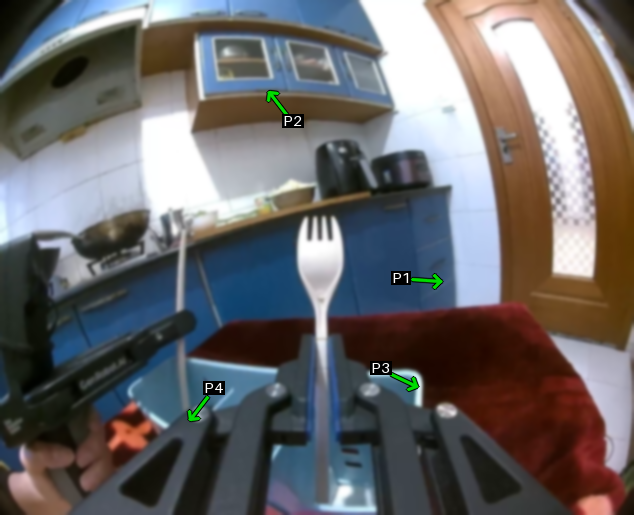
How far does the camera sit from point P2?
87 centimeters
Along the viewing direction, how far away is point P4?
6 centimeters
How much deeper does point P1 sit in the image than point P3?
111 centimeters
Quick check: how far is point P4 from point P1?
134 centimeters
